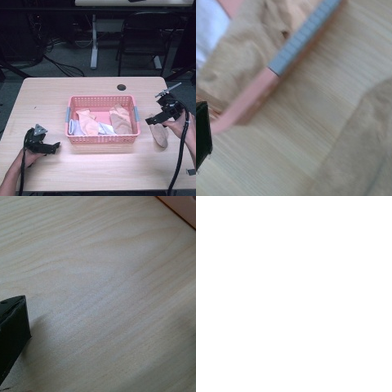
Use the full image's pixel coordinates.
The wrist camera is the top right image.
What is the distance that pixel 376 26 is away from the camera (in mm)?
249

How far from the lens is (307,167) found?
0.226m

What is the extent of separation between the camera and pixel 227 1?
0.873ft

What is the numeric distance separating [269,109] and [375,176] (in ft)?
0.421

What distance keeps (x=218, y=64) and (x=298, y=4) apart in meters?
0.113

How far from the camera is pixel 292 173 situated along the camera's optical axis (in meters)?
0.226

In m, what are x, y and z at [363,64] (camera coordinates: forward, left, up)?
(0.242, -0.077, 0.038)

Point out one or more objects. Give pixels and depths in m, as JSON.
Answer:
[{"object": "pink basket", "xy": [250, 99], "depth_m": 0.158}, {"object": "beige sock", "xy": [369, 148], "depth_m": 0.224}]

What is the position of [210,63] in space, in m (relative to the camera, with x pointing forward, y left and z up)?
(0.230, 0.087, 0.037)

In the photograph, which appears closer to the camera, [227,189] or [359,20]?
[227,189]

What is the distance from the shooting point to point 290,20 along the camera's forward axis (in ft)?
0.825

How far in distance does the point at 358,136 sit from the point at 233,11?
0.667 ft

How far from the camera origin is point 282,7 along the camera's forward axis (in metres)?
0.249

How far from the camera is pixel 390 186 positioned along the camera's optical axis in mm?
216

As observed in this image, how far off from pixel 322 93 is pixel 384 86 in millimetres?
67

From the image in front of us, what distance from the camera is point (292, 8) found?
0.254 m

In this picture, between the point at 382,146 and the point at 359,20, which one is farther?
the point at 359,20
